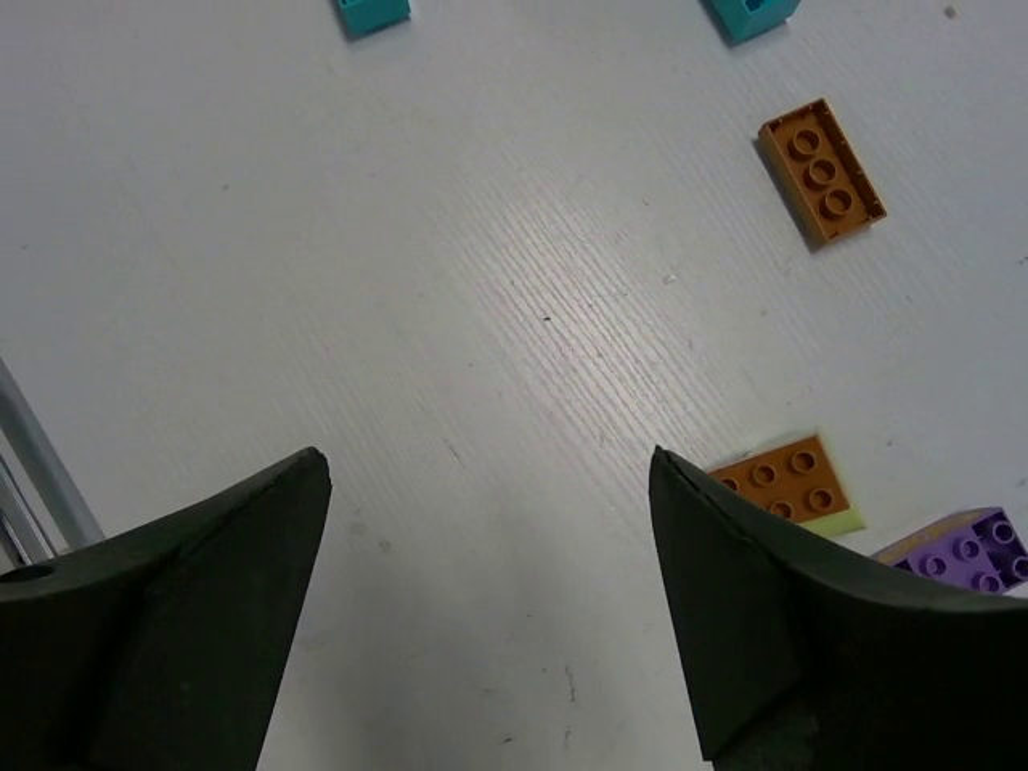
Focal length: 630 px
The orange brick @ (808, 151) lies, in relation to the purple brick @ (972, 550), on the left side of it in the image.
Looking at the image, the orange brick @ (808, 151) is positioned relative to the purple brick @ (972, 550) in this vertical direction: up.
